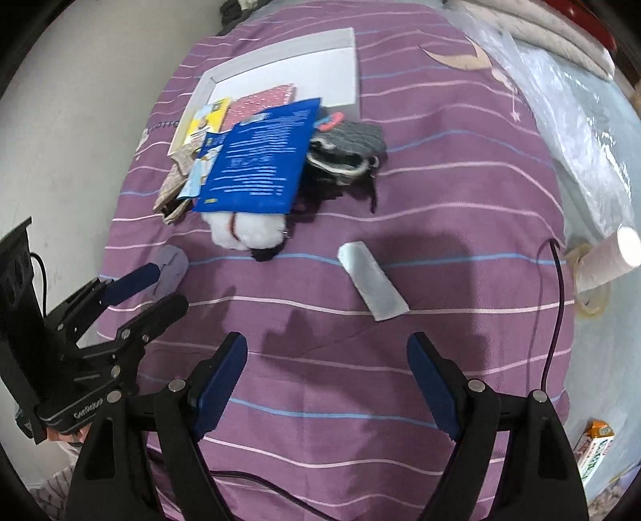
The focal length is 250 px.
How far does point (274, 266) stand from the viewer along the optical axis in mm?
218

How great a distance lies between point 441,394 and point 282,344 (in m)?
0.15

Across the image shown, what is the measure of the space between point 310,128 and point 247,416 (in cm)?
24.9

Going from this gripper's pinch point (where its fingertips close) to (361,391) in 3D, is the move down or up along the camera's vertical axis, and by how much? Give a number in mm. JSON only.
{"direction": "down", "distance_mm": 58}

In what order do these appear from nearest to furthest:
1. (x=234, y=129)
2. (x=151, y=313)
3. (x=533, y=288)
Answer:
(x=151, y=313), (x=533, y=288), (x=234, y=129)

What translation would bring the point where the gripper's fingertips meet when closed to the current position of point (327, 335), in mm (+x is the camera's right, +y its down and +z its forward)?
(0, 17, 64)

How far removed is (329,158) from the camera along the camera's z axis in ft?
0.54

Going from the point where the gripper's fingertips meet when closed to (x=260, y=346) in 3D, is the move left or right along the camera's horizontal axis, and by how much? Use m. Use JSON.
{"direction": "left", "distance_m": 0.058}

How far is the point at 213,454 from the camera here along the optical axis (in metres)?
0.17

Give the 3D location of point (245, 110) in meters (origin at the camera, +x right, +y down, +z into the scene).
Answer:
(-0.107, -0.211, 0.267)

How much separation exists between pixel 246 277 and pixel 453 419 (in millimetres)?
201

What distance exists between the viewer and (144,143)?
0.30 metres

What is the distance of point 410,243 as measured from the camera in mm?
195

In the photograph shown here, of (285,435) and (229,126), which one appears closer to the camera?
(285,435)

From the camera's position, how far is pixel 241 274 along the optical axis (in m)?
0.22

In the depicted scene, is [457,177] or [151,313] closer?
[151,313]

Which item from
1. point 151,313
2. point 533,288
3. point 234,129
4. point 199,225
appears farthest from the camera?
point 199,225

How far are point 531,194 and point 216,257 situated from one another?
31.5cm

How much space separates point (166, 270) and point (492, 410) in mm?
274

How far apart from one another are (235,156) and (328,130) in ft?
0.29

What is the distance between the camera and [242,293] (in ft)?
0.71

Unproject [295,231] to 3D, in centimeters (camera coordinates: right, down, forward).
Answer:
(-2.7, -3.3, 21.8)

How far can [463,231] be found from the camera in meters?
0.18

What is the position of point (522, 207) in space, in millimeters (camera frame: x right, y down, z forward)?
(173, -54, 161)

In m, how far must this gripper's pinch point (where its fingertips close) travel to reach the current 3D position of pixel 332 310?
0.07

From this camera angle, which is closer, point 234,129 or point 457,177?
point 457,177

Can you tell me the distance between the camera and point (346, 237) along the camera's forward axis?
0.694 ft
